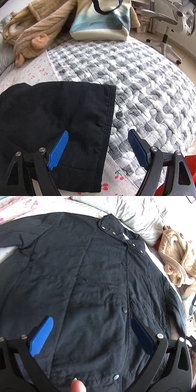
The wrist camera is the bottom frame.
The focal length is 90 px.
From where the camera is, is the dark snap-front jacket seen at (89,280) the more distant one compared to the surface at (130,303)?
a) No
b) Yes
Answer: a
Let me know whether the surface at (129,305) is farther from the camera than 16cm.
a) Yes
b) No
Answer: a
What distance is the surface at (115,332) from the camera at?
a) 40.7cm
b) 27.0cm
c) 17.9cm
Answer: c
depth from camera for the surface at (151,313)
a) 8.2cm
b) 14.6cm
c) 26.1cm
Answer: c
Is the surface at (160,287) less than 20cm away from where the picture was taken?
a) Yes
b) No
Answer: b
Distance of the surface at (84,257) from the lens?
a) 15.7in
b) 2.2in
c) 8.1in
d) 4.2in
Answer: c
